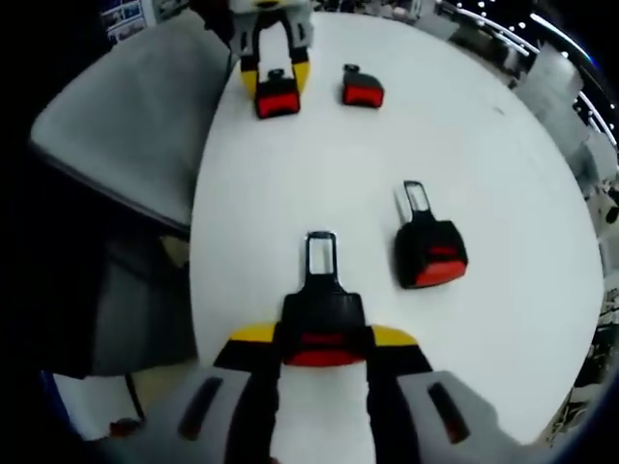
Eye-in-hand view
Prompt: Camera distance of the spot at pixel (422,223)?
Response: The depth is 13.1 cm.

Prompt: If I'm looking through this camera, how far away is the spot at pixel (337,87)?
Response: The camera is 23.4 cm from the spot at pixel (337,87).

Prompt: The spot at pixel (367,389) and the spot at pixel (278,214): which is further from the camera?
Response: The spot at pixel (278,214) lies farther out.

